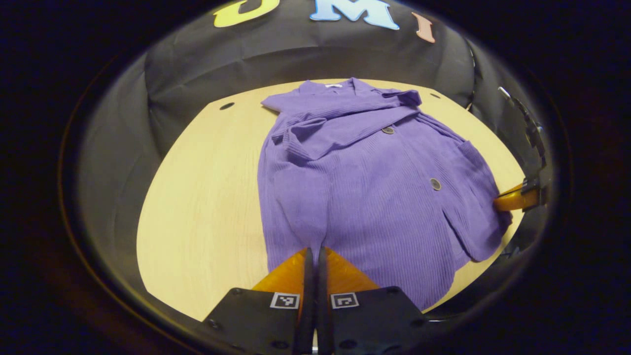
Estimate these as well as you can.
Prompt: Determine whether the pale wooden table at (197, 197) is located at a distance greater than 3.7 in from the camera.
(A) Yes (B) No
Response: A

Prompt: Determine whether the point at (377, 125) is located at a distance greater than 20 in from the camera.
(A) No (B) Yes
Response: A

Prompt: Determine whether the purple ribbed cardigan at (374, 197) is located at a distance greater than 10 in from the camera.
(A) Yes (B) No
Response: B

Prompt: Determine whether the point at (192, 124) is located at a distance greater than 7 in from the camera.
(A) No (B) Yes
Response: B

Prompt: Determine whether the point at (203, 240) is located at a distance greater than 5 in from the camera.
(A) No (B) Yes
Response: B

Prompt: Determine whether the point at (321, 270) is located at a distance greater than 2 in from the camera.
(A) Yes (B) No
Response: A

